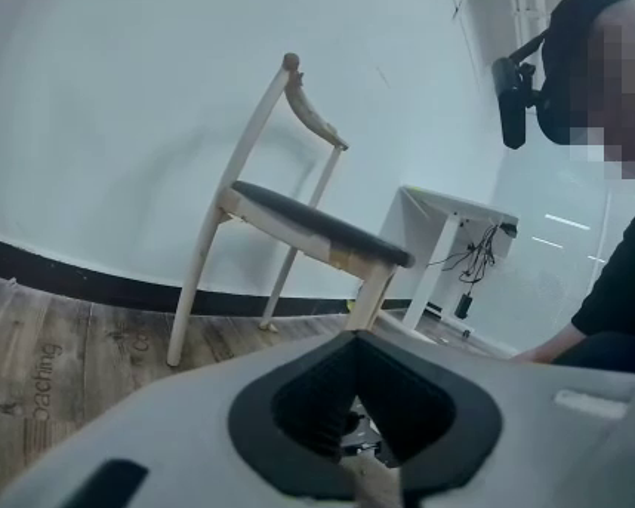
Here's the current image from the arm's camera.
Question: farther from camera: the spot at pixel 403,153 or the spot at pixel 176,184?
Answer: The spot at pixel 403,153

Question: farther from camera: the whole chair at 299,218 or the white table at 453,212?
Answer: The white table

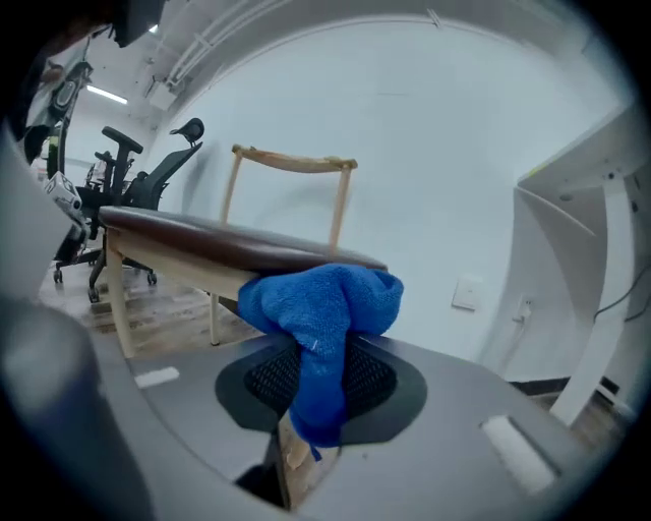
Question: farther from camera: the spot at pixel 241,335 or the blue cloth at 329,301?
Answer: The spot at pixel 241,335

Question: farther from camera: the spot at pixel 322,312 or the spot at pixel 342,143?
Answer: The spot at pixel 342,143

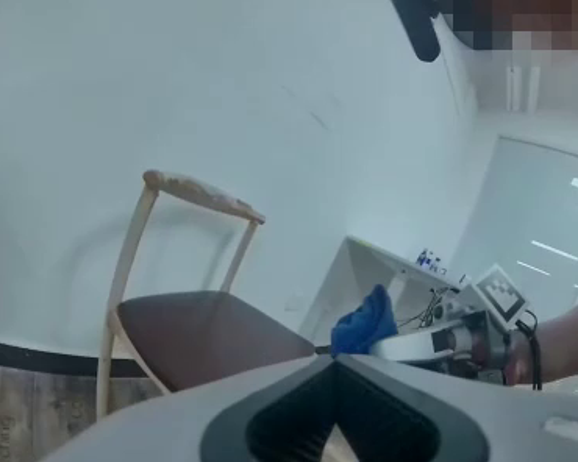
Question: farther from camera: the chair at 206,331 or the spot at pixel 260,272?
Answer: The spot at pixel 260,272

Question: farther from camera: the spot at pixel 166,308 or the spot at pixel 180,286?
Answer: The spot at pixel 180,286

